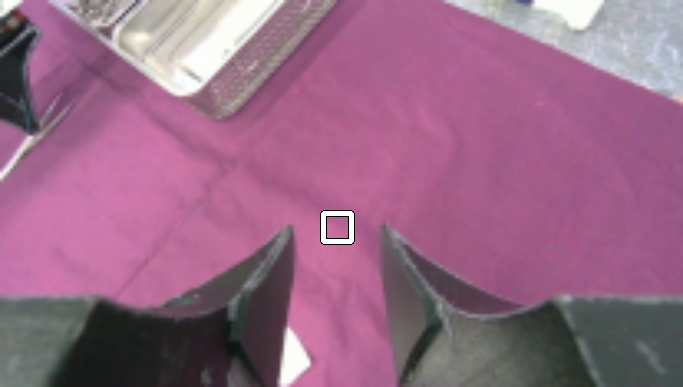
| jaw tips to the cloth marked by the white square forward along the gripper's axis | 95 mm. |
